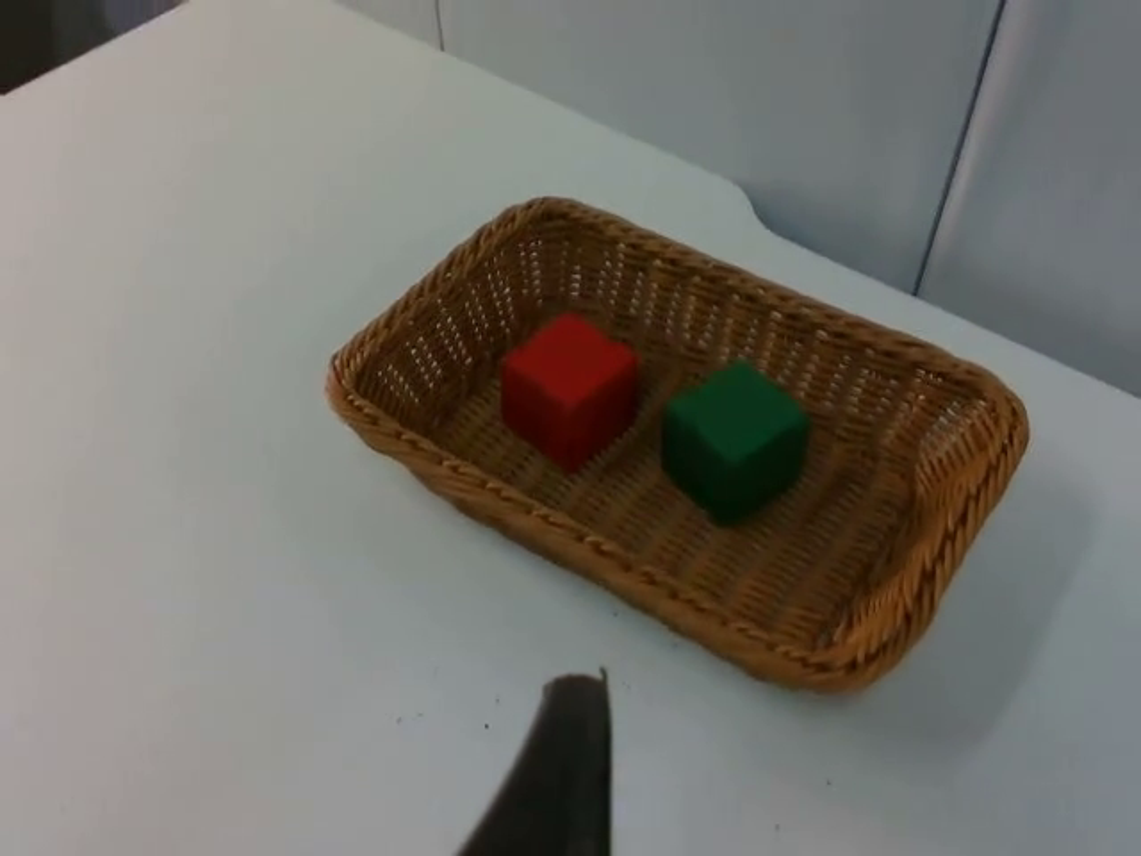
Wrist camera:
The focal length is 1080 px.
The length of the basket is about 293 mm.
